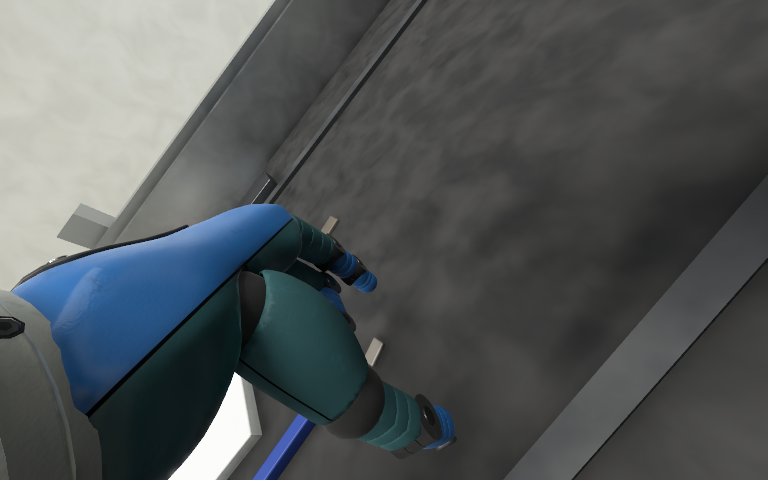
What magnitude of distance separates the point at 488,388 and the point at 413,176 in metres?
0.225

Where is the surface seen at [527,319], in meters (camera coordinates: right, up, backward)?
(0.094, -0.052, -0.206)

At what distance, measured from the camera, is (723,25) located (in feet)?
0.694

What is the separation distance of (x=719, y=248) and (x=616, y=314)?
0.185 feet

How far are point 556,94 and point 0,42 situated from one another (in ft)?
16.215

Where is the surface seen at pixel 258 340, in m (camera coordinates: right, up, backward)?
(-0.031, -0.025, -0.077)

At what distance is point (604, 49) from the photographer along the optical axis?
0.264 meters

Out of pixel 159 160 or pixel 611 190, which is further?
pixel 159 160

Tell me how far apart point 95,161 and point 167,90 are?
117.7cm

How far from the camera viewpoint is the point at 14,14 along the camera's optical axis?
2922mm

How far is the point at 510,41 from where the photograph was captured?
349 millimetres

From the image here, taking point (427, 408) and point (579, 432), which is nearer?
point (427, 408)

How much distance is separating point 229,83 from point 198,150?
14.8 cm

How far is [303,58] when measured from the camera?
0.643m

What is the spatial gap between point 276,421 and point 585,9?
0.501m

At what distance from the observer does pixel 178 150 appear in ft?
2.079

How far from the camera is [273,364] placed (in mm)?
78

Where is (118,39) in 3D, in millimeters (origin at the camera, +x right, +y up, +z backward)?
(-2814, 2125, -3315)

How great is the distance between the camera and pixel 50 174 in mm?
3518

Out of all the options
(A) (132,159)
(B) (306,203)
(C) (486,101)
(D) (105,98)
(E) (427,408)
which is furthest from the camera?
(A) (132,159)

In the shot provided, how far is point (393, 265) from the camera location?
1.006 feet

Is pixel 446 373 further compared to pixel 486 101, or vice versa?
pixel 486 101

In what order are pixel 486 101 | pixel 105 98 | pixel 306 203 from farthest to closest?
1. pixel 105 98
2. pixel 306 203
3. pixel 486 101
